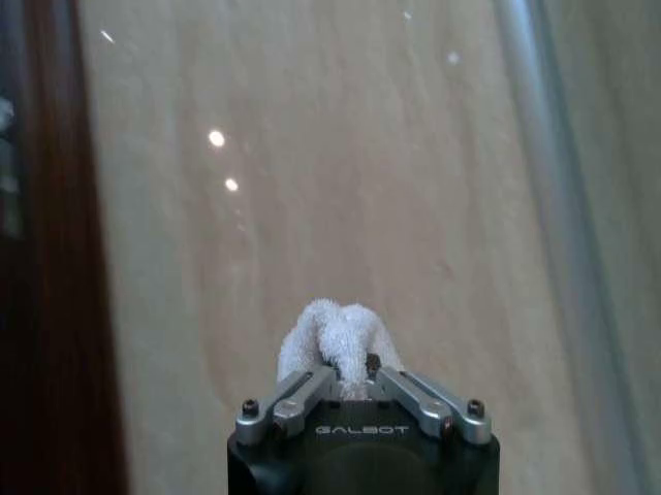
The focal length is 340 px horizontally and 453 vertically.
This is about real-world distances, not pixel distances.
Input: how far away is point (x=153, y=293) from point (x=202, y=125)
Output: 5.4 inches
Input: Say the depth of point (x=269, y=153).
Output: 13.9 inches
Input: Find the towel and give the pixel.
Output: (x=336, y=339)
